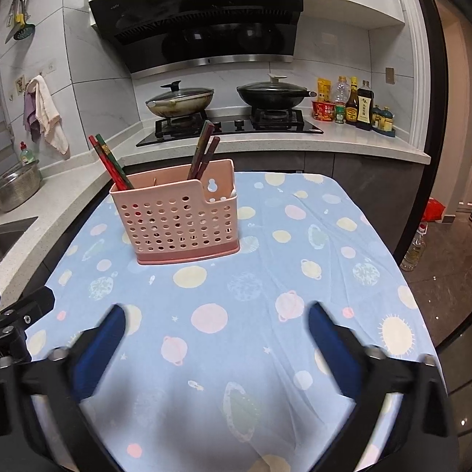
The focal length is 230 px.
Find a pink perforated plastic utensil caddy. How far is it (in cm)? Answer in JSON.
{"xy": [178, 220], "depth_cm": 33.0}
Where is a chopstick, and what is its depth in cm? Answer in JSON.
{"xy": [121, 186], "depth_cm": 32.8}
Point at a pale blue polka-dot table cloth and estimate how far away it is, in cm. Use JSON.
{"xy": [218, 379], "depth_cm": 22.7}
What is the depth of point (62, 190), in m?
0.598
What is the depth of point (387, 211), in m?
0.827
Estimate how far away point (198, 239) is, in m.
0.358
